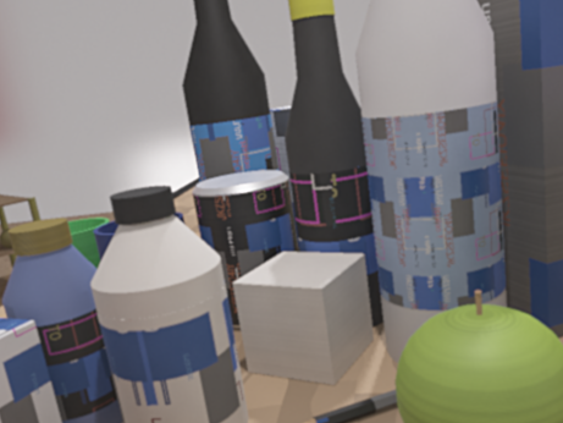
[request] Give the 3D distance separating point (x=548, y=188) and point (x=186, y=202). Give it in mm.
[reply] About 770mm.
[request] Does the camera see point (x=186, y=202) from a shorter distance than the bottle at (x=327, y=143)?
[reply] Nope.
[request] Guess how far the block at (x=305, y=316) is from the lens. Give it in mm.
[reply] About 334mm.
